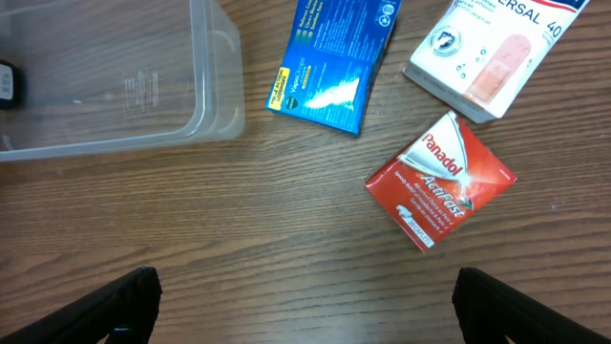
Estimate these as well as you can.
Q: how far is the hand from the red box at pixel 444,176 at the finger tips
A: 17.9 centimetres
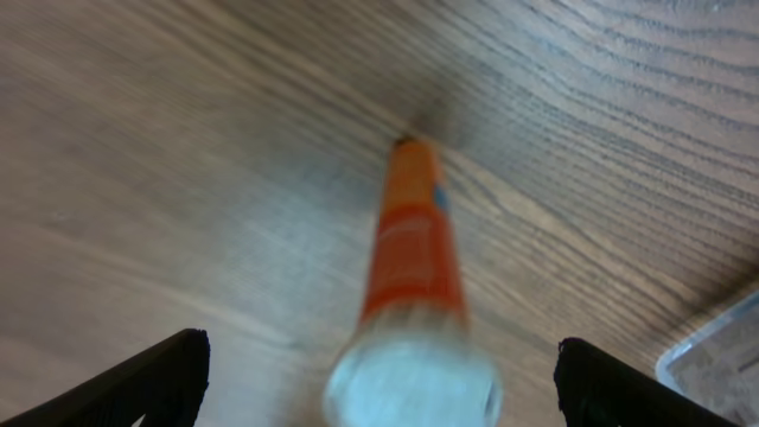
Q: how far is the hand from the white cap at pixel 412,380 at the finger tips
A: 2.4 centimetres
